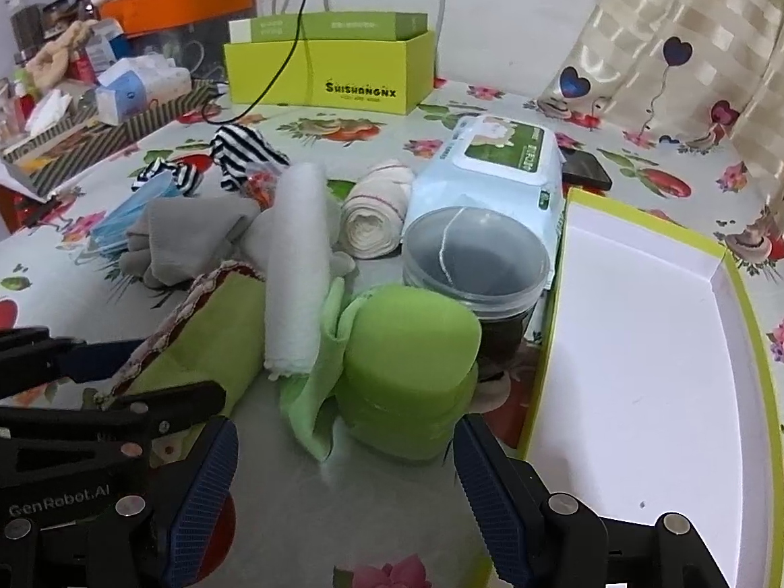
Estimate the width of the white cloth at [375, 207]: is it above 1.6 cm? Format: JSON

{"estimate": true}

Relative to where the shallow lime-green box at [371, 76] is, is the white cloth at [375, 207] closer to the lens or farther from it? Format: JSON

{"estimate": "closer"}

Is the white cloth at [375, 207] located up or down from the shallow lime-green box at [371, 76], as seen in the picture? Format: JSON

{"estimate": "down"}

